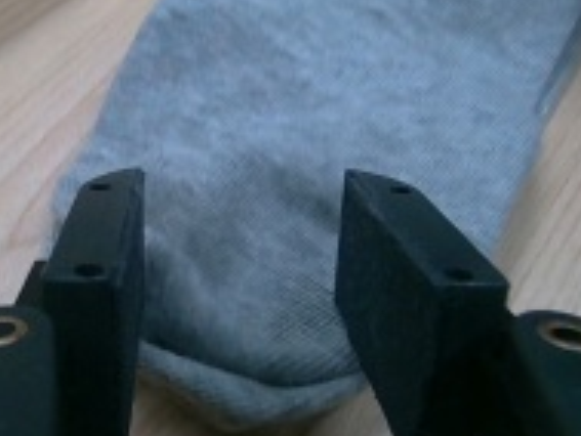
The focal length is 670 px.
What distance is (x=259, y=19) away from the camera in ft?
0.45

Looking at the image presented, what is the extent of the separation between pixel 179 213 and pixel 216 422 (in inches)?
1.27

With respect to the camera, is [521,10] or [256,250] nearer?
[256,250]

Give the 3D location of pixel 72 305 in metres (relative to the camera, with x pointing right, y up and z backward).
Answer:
(-0.023, -0.009, -0.068)

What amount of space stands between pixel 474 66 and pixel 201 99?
6.2 cm

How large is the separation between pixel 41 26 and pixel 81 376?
0.372 ft

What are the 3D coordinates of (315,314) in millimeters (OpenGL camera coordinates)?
(3, -14, -100)

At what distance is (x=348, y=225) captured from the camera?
0.10 meters

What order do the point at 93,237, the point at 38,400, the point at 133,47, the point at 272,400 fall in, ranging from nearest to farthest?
the point at 38,400 < the point at 93,237 < the point at 272,400 < the point at 133,47

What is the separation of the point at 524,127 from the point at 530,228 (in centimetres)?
2.1

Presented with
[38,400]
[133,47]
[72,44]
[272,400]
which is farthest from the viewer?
[72,44]

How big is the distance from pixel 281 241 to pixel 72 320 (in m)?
0.04

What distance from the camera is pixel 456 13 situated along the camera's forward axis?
6.19 inches

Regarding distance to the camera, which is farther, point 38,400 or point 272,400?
point 272,400

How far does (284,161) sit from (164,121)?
24mm

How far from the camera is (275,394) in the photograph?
0.320ft

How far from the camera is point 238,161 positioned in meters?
0.11

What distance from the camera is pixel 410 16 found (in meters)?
0.15

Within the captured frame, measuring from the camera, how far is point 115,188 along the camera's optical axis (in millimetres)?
89

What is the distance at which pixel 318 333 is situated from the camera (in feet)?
0.32

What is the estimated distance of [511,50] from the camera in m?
0.16

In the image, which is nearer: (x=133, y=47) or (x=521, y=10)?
(x=133, y=47)

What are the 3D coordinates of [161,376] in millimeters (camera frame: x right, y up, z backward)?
(-18, -22, -93)
